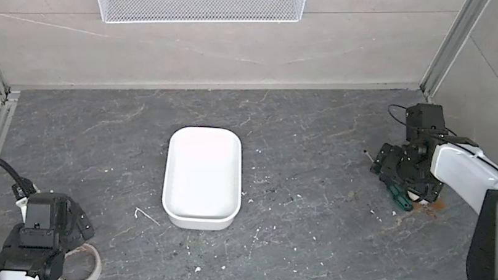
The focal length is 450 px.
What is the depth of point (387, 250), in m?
0.937
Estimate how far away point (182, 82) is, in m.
1.261
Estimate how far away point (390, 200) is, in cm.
100.7
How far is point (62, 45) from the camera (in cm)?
115.7
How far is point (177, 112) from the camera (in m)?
1.178
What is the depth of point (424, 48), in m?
1.183
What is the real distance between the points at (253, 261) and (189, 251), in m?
0.133
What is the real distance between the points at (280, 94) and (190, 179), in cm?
37.7
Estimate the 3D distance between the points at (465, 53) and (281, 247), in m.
0.693
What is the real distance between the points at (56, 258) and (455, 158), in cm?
59.3
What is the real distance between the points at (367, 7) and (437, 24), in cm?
19.7
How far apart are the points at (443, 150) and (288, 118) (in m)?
0.503
